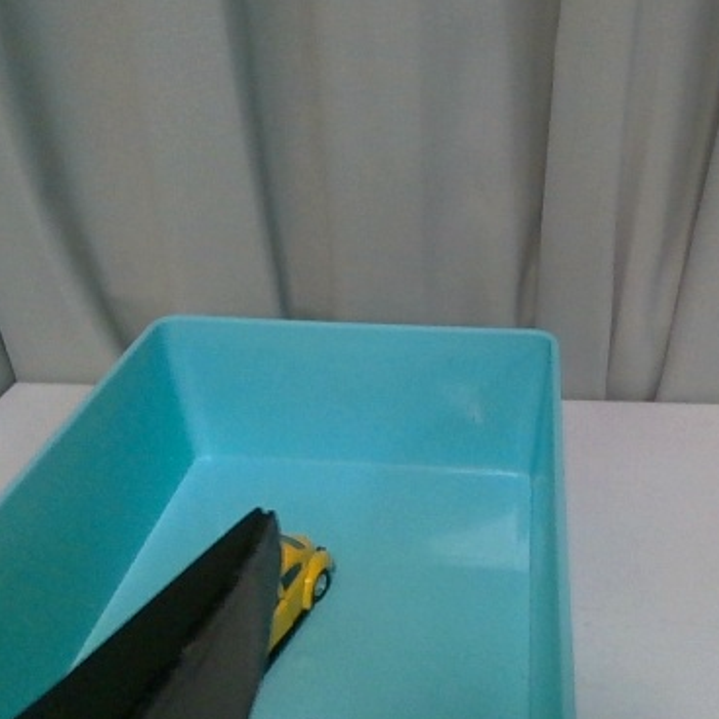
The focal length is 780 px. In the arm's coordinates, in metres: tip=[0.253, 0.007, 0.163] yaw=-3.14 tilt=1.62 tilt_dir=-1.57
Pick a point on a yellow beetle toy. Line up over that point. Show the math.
Yellow beetle toy: pixel (296, 577)
Where the gripper would land: below the picture
Error right in the picture ≈ -0.089 m
Error up in the picture ≈ 0.208 m
Picture right, in the arm's axes = (cos(yaw), sin(yaw)) = (cos(-3.14), sin(-3.14)) = (-1.000, -0.002)
Picture up, in the arm's axes = (-sin(yaw), cos(yaw)) = (0.002, -1.000)
Move = error right · picture right + error up · picture up = -0.089 · (-1.000, -0.002) + 0.208 · (0.002, -1.000) = (0.089, -0.208) m
New position = tip + move = (0.253, 0.007) + (0.089, -0.208) = (0.342, -0.201) m
Distance to move = √(0.089² + (-0.208)²) = 0.226 m
Lined up to begin with (within 0.02 m)? 0.226 ≥ 0.02, so no
